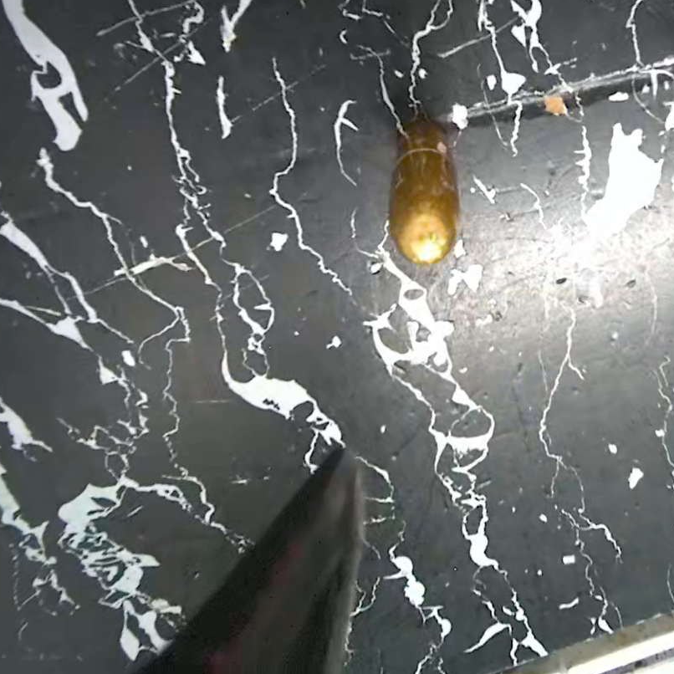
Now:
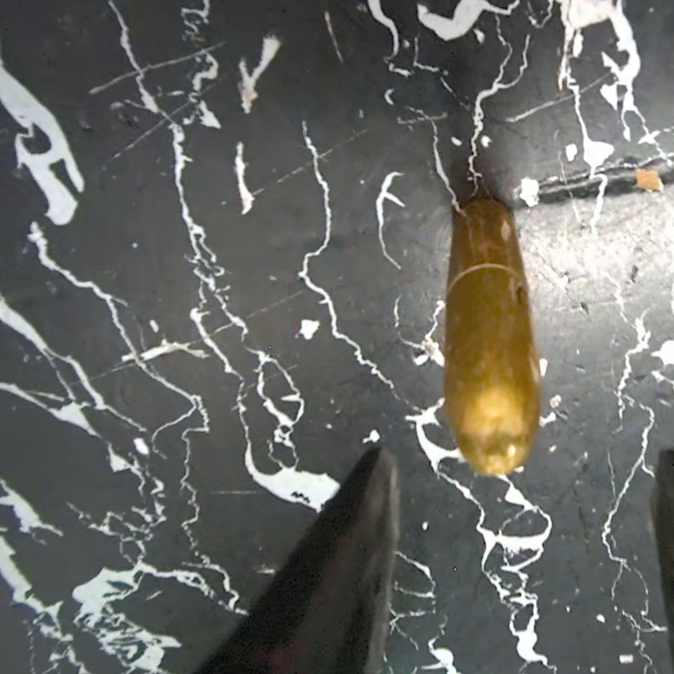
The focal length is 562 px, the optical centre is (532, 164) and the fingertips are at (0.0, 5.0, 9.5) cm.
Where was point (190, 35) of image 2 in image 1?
out of view
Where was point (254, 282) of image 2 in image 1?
[232, 199]
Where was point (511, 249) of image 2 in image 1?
[443, 147]
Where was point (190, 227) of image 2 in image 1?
[177, 150]
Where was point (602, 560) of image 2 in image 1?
[541, 458]
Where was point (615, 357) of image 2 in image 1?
[539, 262]
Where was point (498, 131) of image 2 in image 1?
[432, 65]
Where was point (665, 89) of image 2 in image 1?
[562, 30]
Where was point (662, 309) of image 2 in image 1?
[574, 218]
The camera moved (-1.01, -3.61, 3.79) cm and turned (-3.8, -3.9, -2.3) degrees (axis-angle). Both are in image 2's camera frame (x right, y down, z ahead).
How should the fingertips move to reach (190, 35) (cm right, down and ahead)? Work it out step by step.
Same point in image 1: out of view, so can't triangulate
Depth by eye ≈ 13.3 cm
Right of the camera ≈ -8.1 cm
Down from the camera ≈ -2.9 cm
Offset = (right, down, depth) - fingertips = (-8.1, -2.9, 13.3) - (0.0, 5.0, 9.5) = (-8.1, -7.9, 3.8) cm
Is that point where the fingertips would close? no
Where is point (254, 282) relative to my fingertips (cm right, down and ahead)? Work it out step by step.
Same point in image 1: (232, 199)
Lens distortion: small
Without the rotation = (232, 199) rotated by (3.8, 3.9, 2.3) degrees = (279, 150)
Shift in y = 150 - 282 = -132 px
Pixels from centre = 150 - 164 = -14 px
Depth = (focal length × move down - pixels from centre × move ahead) / shift = (562 × (-3.61) - (-14) × 3.79) / (-132) = (-2028.82 - (-53.06)) / (-132) = -1975.76 / (-132) = 15.0 cm
Right of the camera ≈ -7.4 cm
Down from the camera ≈ 2.9 cm
Offset = (right, down, depth) - fingertips = (-7.4, 2.9, 15.0) - (0.0, 5.0, 9.5) = (-7.4, -2.1, 5.5) cm
Is that point where the fingertips would close? no
